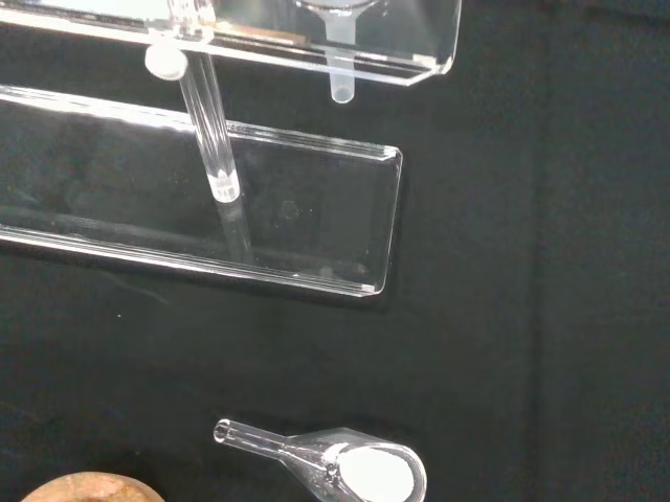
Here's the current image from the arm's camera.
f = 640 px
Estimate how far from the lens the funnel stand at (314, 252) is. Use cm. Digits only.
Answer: 36.1
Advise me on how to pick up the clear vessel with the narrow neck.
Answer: Grip it gently around its wide body, since the thin neck could snap.
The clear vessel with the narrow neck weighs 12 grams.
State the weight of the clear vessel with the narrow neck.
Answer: 12 grams
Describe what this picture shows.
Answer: A clear rack holding a glass tube and a translucent tapered piece stands on a black surface, with a clear glass vessel with a narrow neck and part of a round brownish object nearby.
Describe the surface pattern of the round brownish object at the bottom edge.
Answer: Mottled light and darker brown
